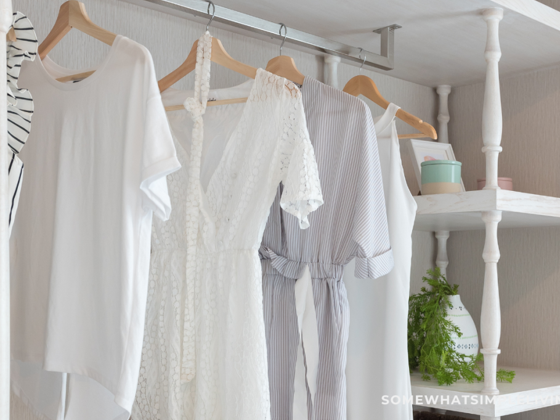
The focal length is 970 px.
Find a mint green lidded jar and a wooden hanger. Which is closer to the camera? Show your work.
Mint green lidded jar: at (440, 177), depth: about 279.8 cm
Wooden hanger: at (71, 21), depth: about 207.2 cm
Compare the depths: 207.2 < 279.8
Closer to the camera: wooden hanger
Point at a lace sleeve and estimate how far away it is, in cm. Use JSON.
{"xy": [297, 161], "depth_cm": 206.9}
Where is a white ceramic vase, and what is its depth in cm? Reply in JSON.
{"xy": [464, 327], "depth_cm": 280.1}
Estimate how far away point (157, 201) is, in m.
1.93
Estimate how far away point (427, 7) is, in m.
2.56
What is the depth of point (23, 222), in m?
2.11
